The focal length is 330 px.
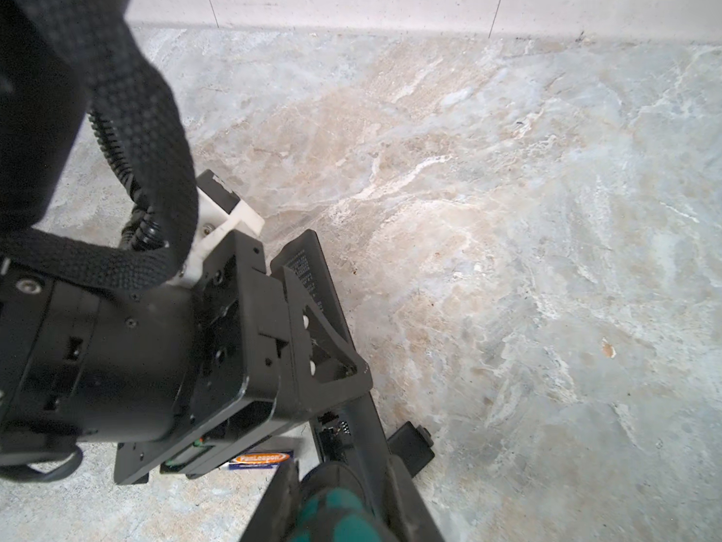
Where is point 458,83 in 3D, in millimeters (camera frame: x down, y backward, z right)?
(-171, -342, 93)

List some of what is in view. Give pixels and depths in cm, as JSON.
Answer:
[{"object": "green screwdriver", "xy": [331, 524], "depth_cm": 6.2}]

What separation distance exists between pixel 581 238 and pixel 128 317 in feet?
0.964

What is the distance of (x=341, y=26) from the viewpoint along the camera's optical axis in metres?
0.411

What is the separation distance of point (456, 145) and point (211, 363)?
10.88 inches

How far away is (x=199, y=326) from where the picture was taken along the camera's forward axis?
114 mm

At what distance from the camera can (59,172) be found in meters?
0.077

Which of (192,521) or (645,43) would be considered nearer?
(192,521)

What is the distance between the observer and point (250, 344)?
0.327 ft

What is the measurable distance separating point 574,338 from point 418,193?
150mm

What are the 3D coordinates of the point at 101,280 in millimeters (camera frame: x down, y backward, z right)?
(3, -90, -77)

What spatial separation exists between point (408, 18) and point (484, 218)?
0.268 meters

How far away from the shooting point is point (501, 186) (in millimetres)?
286

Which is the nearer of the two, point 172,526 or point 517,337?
point 172,526

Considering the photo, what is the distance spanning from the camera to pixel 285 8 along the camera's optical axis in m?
0.404

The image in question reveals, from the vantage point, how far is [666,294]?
245 mm

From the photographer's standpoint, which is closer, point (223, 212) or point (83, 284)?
point (83, 284)

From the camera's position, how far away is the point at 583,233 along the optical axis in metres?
0.266
